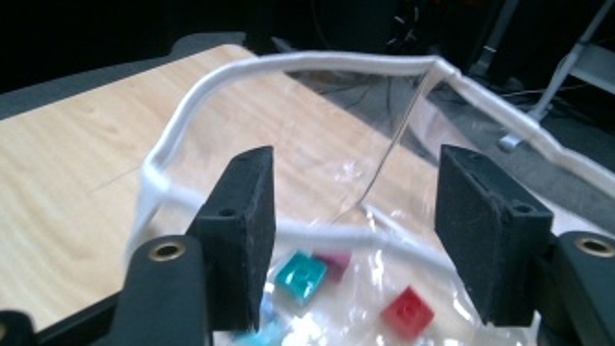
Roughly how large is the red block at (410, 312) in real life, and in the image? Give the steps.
Actual span: about 3.3 cm
Endpoints: (394, 328), (423, 300)
Span in the image = sqrt((423 - 394)^2 + (328 - 300)^2) = 40 px
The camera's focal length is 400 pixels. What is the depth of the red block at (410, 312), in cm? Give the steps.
Depth = focal length * actual span / span in the image = 400 * 3.3 / 40 = 33.0 cm
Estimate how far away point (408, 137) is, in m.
0.304
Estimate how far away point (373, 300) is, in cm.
35.0
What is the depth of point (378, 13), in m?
1.516
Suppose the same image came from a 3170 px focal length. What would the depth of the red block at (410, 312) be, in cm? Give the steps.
Depth = focal length * actual span / span in the image = 3170 * 3.3 / 40 = 261.5 cm
